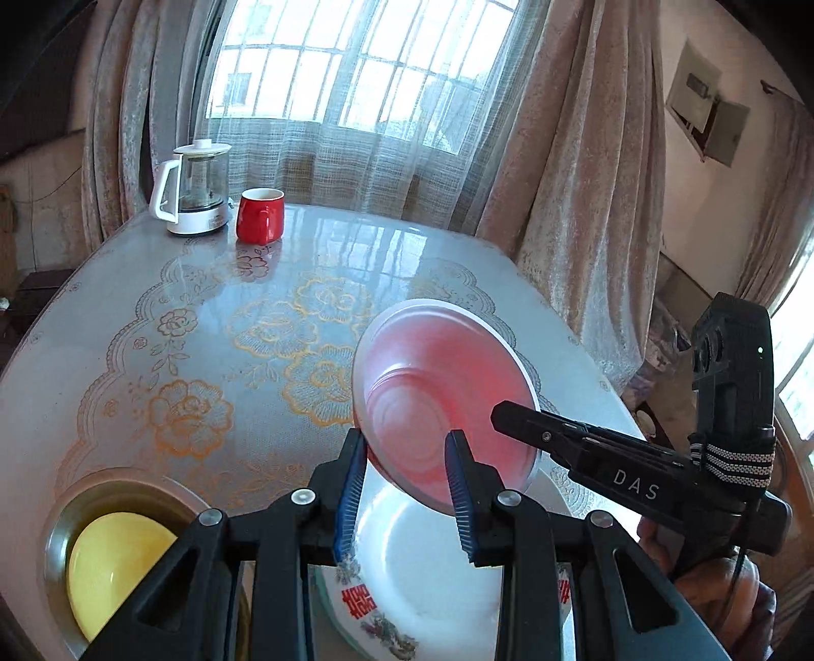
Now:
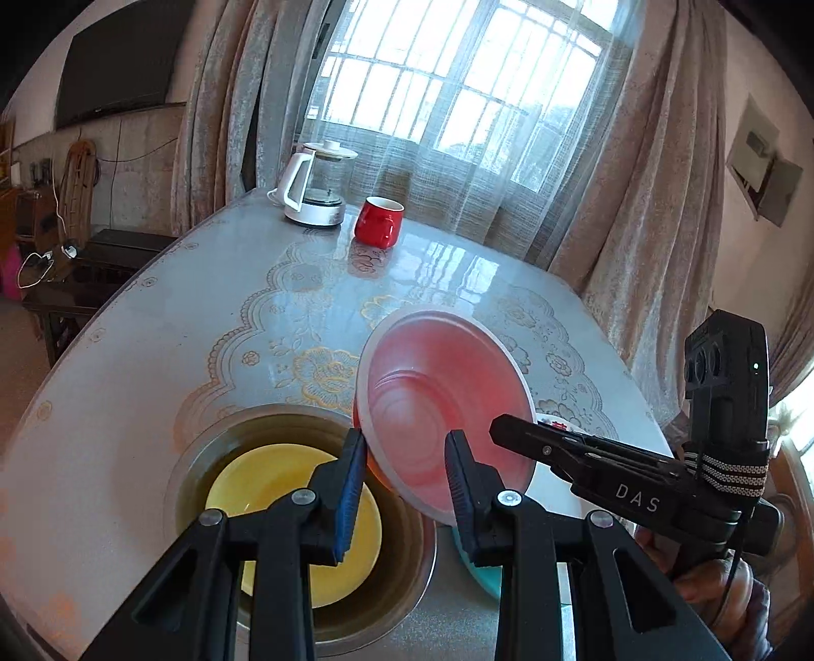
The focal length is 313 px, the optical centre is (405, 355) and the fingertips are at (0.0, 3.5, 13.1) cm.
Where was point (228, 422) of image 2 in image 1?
[76, 491]
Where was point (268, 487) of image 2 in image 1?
[123, 557]
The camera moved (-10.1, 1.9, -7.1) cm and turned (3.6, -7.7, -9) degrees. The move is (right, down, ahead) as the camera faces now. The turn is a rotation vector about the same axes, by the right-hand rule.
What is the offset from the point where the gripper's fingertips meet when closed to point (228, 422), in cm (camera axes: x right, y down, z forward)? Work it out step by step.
Same point in image 1: (76, 491)
Lens distortion: too large to triangulate
Estimated depth ≈ 19.5 cm
Right of the camera ≈ -12.7 cm
Down from the camera ≈ 4.8 cm
From the fingertips = (right, down, depth) − fingertips = (-12.7, 4.8, 19.5) − (0.0, 3.5, 13.1) = (-12.7, 1.3, 6.4) cm
Would the fingertips close on that exact spot? no
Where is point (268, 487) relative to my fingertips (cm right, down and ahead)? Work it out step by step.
Same point in image 1: (123, 557)
Lens distortion: too large to triangulate
Estimated depth ≈ 20.0 cm
Right of the camera ≈ -10.1 cm
Down from the camera ≈ 9.8 cm
From the fingertips = (right, down, depth) − fingertips = (-10.1, 9.8, 20.0) − (0.0, 3.5, 13.1) = (-10.1, 6.3, 6.9) cm
Would the fingertips close on that exact spot? no
